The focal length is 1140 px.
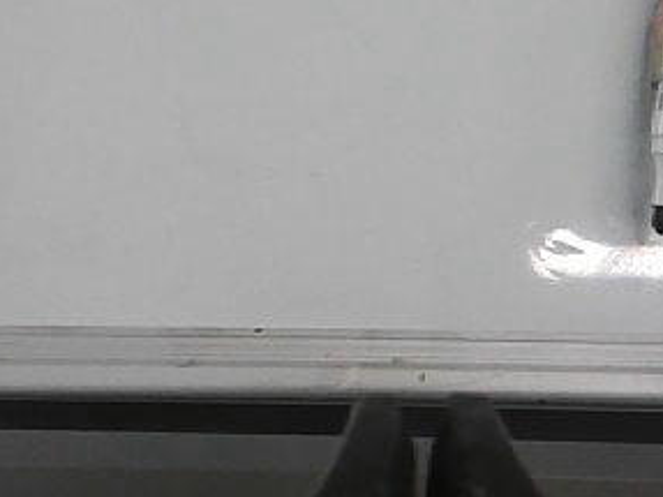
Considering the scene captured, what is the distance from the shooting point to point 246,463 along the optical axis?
0.346 metres

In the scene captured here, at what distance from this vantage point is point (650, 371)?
1.044 feet

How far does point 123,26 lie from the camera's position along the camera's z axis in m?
0.348

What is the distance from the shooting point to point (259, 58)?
0.341 metres

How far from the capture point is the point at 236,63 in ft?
1.121

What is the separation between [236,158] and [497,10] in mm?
90

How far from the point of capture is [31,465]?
36.6cm

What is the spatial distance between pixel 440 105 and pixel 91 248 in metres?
0.110

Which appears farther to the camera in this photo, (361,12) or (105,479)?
(105,479)

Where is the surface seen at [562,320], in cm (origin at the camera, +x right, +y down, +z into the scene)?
(6.6, 2.0, 32.3)

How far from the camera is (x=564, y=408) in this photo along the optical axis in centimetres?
31.9

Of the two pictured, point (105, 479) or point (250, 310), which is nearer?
point (250, 310)

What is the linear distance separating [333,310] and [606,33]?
0.115 m

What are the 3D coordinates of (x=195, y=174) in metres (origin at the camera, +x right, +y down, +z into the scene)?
(-0.040, -0.022, 0.339)

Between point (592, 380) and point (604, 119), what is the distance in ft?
0.247

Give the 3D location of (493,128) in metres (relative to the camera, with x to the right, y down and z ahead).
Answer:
(0.047, -0.035, 0.330)

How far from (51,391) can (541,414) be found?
0.455 feet

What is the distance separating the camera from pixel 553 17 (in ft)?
1.088

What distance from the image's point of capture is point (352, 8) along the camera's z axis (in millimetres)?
340

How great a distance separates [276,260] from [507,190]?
0.070 meters

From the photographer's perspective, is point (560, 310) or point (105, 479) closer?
point (560, 310)
